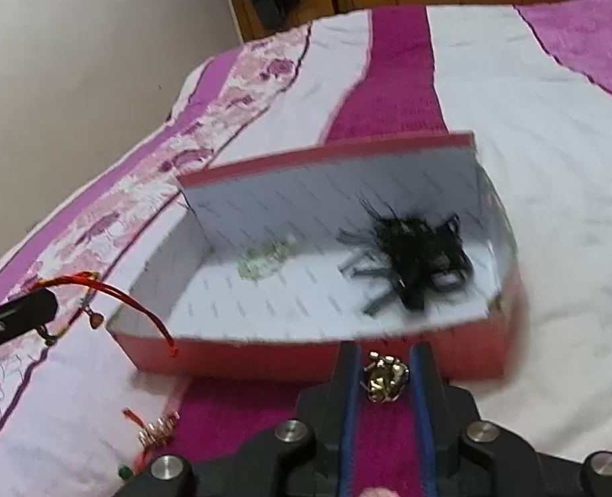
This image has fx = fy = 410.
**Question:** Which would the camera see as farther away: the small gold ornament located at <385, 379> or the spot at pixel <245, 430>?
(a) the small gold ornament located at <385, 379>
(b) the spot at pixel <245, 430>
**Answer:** b

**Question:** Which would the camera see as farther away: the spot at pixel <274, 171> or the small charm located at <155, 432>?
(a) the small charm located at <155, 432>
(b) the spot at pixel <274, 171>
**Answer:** b

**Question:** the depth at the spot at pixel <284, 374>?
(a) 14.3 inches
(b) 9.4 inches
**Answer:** b

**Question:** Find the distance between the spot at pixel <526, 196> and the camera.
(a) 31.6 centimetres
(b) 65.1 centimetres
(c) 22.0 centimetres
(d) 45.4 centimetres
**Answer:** a

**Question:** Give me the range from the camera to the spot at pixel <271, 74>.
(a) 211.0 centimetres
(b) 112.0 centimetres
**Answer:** b

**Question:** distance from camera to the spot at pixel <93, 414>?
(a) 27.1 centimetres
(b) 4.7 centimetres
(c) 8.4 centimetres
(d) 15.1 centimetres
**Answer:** a

